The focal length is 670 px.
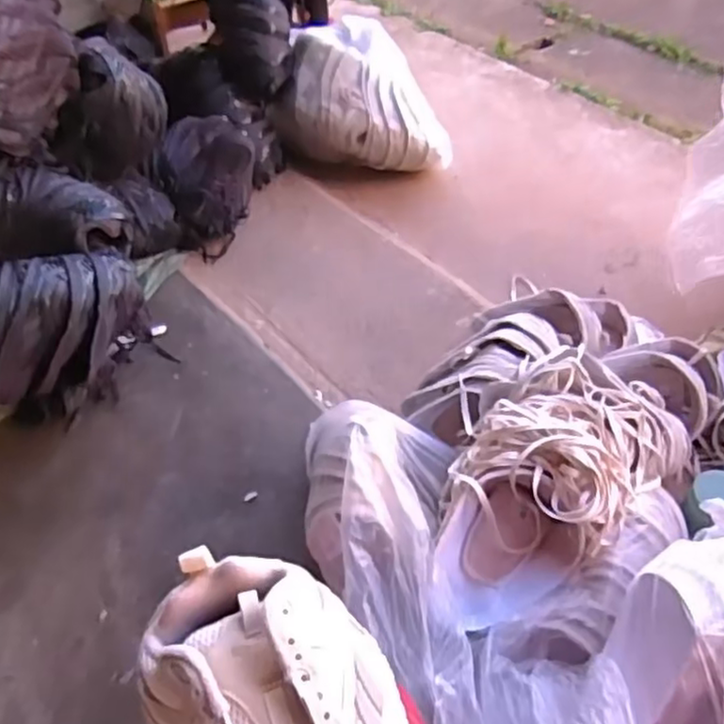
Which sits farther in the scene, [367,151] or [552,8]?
[552,8]

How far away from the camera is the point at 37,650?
87.7cm

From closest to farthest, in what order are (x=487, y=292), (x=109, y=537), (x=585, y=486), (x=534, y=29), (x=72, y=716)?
(x=585, y=486), (x=72, y=716), (x=109, y=537), (x=487, y=292), (x=534, y=29)

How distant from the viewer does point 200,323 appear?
1233mm

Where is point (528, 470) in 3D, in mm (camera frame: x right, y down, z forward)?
(196, 128, 792)

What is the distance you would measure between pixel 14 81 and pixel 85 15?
0.907 meters

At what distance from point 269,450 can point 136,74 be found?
0.681 m

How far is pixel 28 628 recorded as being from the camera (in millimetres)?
894

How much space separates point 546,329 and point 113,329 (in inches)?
26.22

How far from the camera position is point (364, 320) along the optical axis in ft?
4.081

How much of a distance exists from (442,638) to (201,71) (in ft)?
4.108

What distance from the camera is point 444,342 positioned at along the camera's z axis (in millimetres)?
1184

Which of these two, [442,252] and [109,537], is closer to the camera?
[109,537]

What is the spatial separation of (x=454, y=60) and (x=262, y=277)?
949 mm

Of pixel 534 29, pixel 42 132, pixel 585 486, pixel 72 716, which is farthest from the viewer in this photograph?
pixel 534 29

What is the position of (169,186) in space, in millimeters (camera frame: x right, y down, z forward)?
(-376, -343, 1319)

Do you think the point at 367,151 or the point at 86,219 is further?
the point at 367,151

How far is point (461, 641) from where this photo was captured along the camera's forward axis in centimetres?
71.2

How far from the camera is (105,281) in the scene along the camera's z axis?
3.285 feet

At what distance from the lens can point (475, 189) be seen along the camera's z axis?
1499mm

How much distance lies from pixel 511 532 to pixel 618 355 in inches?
14.27

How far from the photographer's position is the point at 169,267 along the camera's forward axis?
131.3 centimetres

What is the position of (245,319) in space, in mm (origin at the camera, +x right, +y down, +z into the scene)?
(-217, -78, 1248)
